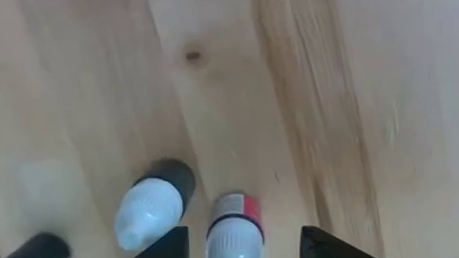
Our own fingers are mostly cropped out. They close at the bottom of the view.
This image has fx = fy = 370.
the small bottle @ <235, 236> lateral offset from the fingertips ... Left by 5 mm.
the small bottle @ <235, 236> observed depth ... 105 mm.
